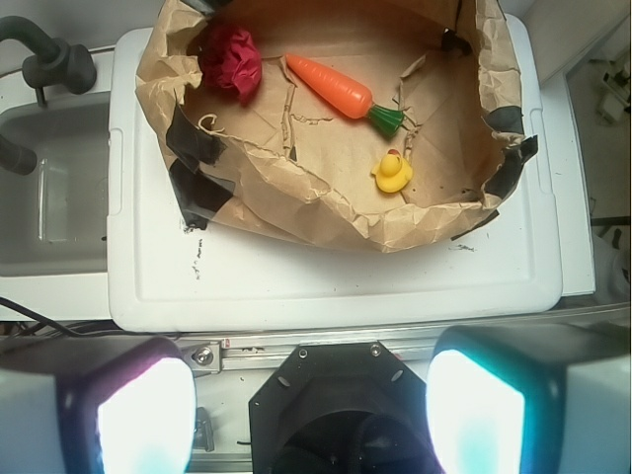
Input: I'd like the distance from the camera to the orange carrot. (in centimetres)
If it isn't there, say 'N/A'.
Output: 28.9
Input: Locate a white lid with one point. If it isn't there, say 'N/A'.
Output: <326, 281>
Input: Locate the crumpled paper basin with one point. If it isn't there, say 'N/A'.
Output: <326, 211>
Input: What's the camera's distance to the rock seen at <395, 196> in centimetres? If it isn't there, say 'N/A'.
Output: N/A
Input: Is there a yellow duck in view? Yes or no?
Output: yes
